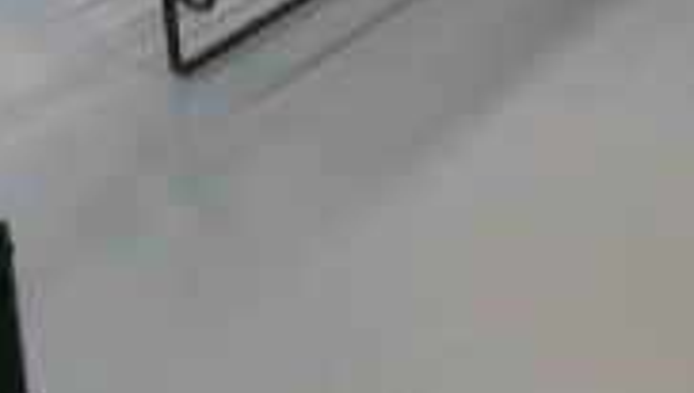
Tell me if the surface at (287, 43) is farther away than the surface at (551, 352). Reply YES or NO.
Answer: YES
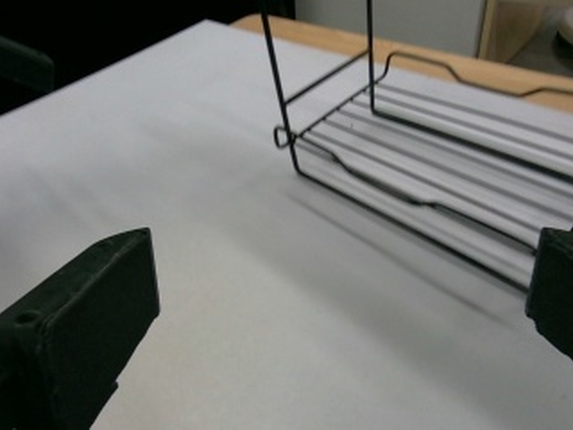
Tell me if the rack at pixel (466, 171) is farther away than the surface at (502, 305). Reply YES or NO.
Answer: YES
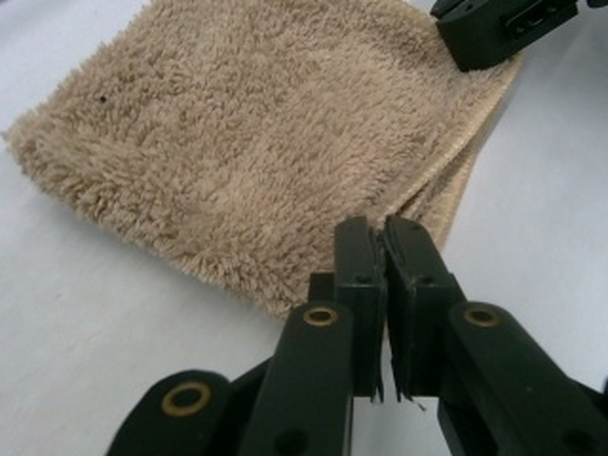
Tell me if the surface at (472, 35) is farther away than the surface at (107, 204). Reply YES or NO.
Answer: YES
